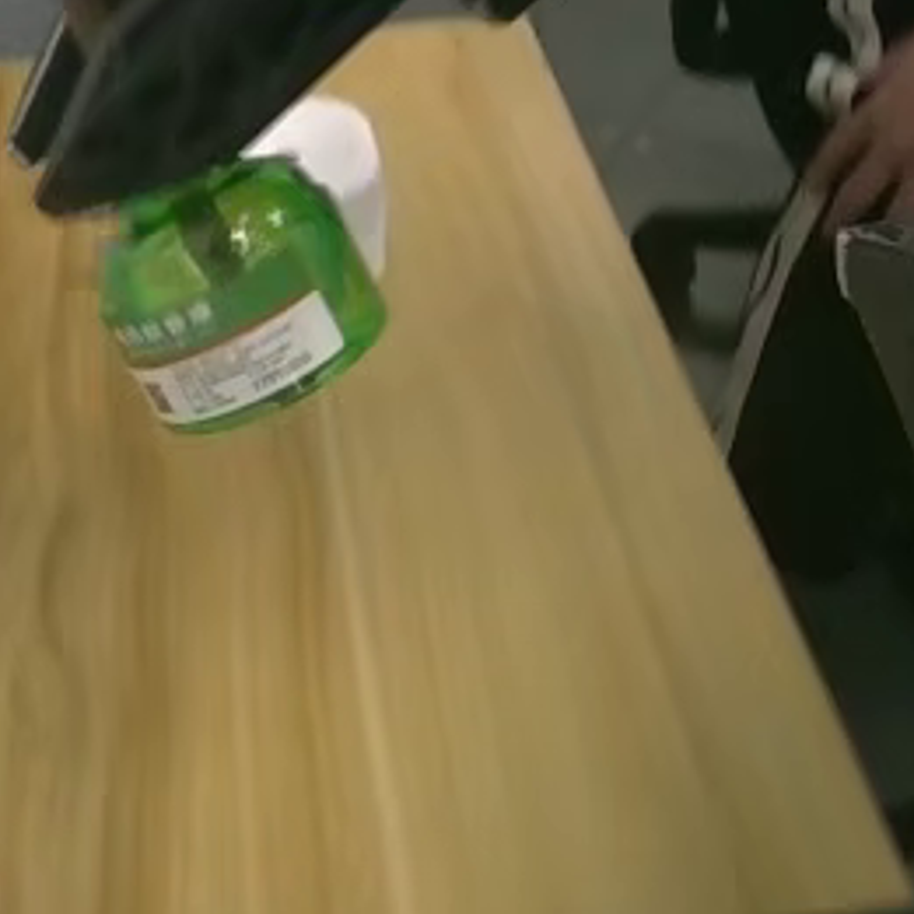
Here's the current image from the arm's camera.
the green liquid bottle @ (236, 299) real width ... 4.1 centimetres
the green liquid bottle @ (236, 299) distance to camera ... 21.8 centimetres
